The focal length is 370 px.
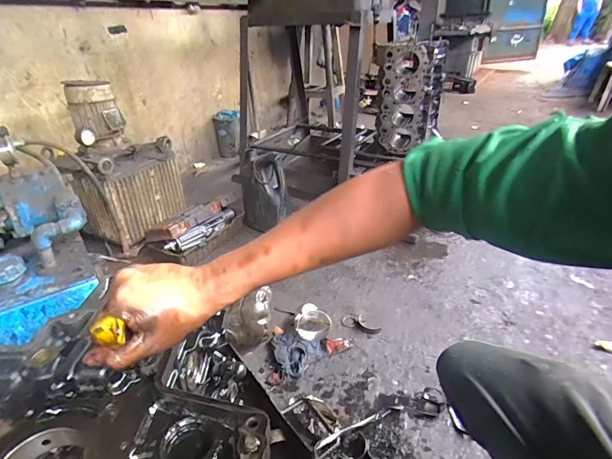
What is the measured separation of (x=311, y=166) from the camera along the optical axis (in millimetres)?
2165

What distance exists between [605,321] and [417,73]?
116.5 centimetres

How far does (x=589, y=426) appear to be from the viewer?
1.516 feet

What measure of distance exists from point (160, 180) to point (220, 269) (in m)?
1.284

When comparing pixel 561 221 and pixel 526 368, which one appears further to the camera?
pixel 526 368

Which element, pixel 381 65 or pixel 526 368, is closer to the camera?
pixel 526 368

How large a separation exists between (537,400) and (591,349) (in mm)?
680

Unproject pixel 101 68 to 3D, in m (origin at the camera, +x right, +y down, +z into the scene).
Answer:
(-0.997, -0.783, 1.784)

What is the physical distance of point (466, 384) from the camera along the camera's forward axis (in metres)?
0.584

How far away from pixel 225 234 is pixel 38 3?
1.186 metres

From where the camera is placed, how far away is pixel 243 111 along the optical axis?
7.425 feet

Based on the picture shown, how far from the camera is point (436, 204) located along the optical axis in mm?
308

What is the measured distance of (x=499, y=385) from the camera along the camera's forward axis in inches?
21.52

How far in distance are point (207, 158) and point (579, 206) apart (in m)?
2.547

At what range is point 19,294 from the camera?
0.787m

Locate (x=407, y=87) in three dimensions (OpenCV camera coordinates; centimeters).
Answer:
(45.8, -64.5, 166.2)

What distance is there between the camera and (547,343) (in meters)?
1.023

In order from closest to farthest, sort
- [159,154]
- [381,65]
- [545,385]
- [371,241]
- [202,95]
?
[371,241] → [545,385] → [159,154] → [381,65] → [202,95]

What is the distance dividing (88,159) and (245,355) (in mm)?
960

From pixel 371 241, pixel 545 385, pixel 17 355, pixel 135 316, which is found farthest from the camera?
pixel 545 385

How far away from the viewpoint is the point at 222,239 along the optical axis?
149.6 cm

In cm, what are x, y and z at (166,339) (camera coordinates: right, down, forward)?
(-12.4, 9.7, 32.6)
